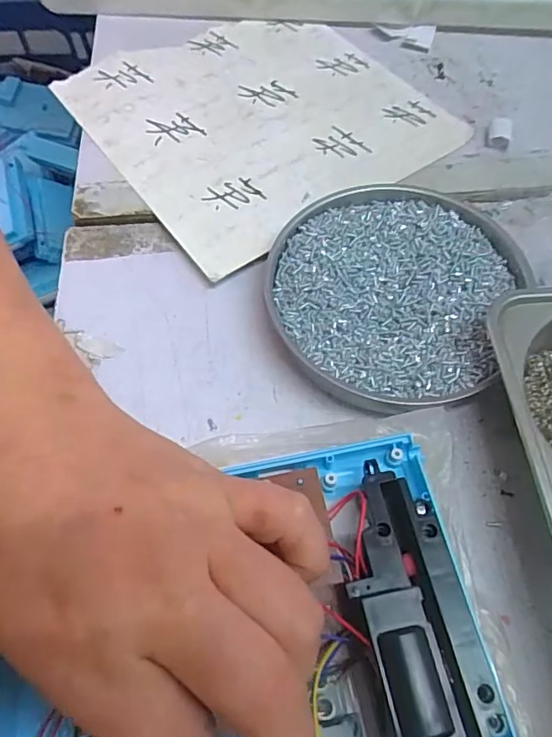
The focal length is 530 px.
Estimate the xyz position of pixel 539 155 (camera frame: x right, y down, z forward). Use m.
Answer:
(0.173, -0.140, 0.348)

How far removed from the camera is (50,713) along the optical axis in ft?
0.586

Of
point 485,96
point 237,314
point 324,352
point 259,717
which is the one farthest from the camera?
point 485,96

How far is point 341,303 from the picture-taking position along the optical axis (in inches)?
11.11

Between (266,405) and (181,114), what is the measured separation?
0.224 m

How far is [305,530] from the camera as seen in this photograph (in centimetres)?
16.7

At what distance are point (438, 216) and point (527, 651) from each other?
0.723 feet

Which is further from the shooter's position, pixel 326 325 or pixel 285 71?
pixel 285 71

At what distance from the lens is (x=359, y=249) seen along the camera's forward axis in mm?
297

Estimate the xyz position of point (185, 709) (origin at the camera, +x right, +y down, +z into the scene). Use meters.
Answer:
(-0.023, 0.088, 0.137)

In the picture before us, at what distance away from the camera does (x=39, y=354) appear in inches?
7.09

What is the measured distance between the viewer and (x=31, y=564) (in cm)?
13.8

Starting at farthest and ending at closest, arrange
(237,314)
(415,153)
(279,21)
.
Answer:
1. (279,21)
2. (415,153)
3. (237,314)

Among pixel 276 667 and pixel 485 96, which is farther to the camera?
pixel 485 96

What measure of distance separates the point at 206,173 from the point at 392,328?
0.157 m

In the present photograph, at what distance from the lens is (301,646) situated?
0.140m

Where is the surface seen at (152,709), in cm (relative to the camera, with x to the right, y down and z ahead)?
(-3.1, 8.5, 13.2)

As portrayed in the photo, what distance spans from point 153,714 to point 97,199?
0.286 metres

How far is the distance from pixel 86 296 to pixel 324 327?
13.8 centimetres

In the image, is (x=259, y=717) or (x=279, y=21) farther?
(x=279, y=21)

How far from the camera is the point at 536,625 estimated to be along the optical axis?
222 millimetres

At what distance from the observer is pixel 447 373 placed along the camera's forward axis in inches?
10.13

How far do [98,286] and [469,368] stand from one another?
209mm
